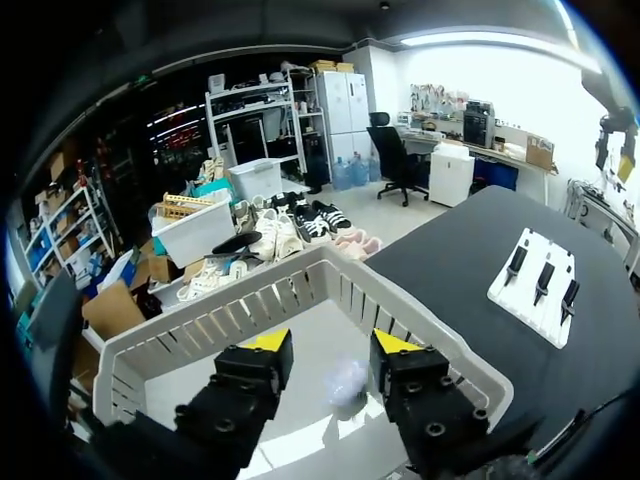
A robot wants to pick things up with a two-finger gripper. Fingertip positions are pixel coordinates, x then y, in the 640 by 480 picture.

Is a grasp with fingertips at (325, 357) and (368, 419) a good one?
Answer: Yes

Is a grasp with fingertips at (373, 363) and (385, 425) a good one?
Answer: No

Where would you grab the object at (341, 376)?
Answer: [[317, 392], [378, 381]]

